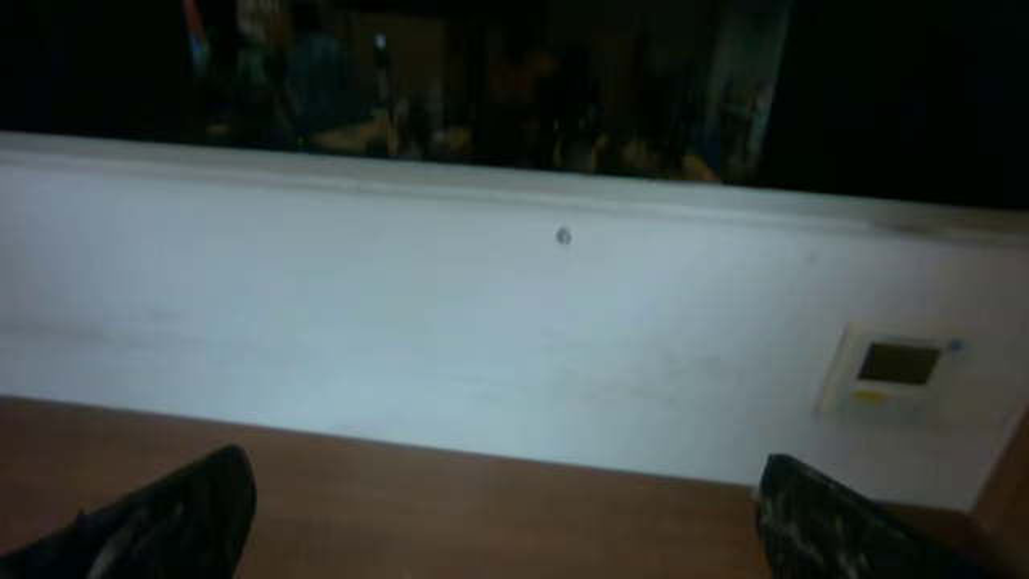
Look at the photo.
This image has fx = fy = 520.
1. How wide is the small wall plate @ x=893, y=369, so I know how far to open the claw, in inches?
5.2 in
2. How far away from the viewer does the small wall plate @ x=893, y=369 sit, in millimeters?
609 mm
